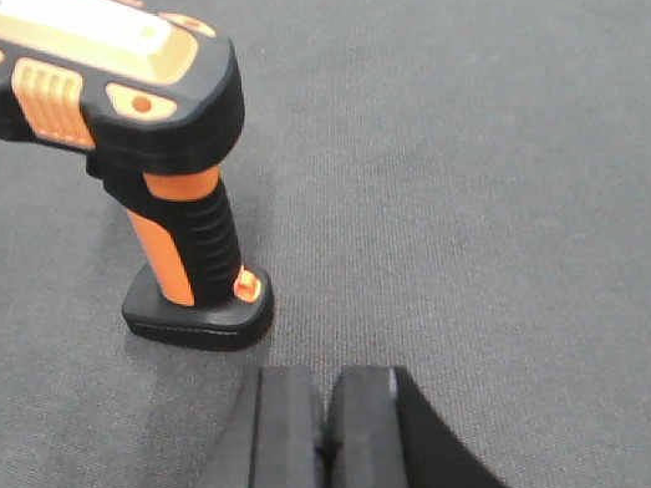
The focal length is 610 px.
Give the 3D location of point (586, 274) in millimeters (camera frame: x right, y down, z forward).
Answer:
(140, 16, 335)

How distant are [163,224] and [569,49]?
14.12 inches

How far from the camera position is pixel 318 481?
0.316ft

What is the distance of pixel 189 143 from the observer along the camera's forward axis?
0.692 ft

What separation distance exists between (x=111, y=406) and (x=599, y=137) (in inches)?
13.15

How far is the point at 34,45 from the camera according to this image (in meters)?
0.202

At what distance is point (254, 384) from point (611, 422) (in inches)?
9.08

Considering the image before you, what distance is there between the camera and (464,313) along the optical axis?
0.325 metres

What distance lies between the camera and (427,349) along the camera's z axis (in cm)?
31.2

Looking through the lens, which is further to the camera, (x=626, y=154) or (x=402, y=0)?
(x=402, y=0)

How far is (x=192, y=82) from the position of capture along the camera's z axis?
0.212 meters

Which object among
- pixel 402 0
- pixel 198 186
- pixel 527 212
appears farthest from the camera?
pixel 402 0

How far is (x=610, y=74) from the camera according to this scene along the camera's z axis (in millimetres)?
449

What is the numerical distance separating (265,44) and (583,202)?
0.939 ft

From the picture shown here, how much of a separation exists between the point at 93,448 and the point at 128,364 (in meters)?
0.045

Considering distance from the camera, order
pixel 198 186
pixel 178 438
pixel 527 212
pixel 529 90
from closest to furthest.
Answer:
pixel 198 186
pixel 178 438
pixel 527 212
pixel 529 90

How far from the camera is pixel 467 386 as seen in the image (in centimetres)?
29.7

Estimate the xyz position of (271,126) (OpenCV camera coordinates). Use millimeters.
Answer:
(-38, -84, 444)

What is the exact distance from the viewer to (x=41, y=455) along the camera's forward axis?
0.958ft

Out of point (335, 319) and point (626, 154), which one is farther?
point (626, 154)

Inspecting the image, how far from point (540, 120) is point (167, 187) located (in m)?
0.282

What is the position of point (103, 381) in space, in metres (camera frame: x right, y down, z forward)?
(-0.112, 0.070, 0.315)
